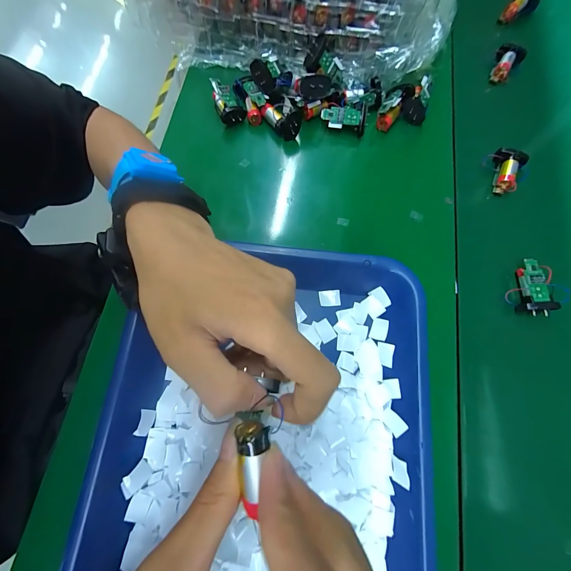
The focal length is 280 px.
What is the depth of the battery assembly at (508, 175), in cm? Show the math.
Edges: (500, 148), (500, 196)
Real size ~ 5.4 cm
Size in the image = 196 - 148 = 48 px
Distance = focal length * real size / size in the image = 280 * 5.4 / 48 = 31.5 cm
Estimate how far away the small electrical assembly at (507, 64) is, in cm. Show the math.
Edges: (520, 46), (489, 83)
Real size ~ 6.4 cm
Size in the image = sqrt((520 - 489)**2 + (83 - 46)**2) = 48 px
Distance = focal length * real size / size in the image = 280 * 6.4 / 48 = 37.3 cm
